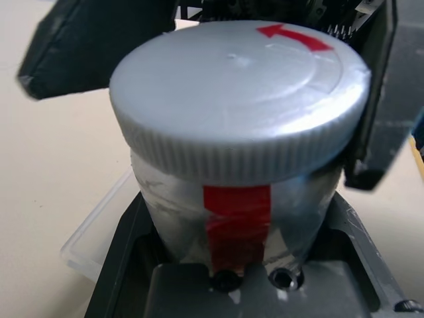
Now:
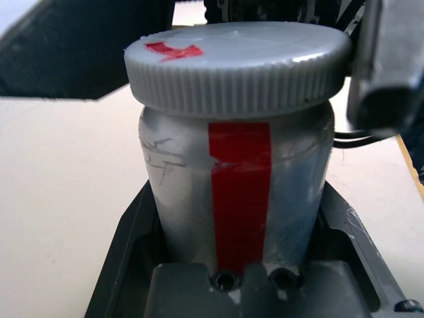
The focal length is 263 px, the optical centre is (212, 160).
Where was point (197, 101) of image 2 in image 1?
moved
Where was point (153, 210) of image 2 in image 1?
on the gripper
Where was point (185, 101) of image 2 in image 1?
moved
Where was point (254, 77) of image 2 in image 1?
moved
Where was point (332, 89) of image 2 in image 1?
on the gripper
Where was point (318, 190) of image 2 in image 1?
on the gripper
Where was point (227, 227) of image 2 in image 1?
moved
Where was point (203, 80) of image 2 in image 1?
moved
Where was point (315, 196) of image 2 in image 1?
on the gripper
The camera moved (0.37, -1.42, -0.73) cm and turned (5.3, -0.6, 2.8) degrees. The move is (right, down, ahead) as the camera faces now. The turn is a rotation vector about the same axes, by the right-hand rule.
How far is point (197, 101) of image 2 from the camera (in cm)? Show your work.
Same point in image 1: it moved, so can't triangulate
Estimated depth ≈ 5.5 cm
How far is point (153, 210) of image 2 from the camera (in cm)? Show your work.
Same point in image 1: it moves with the camera, so can't triangulate
Estimated depth ≈ 9.1 cm
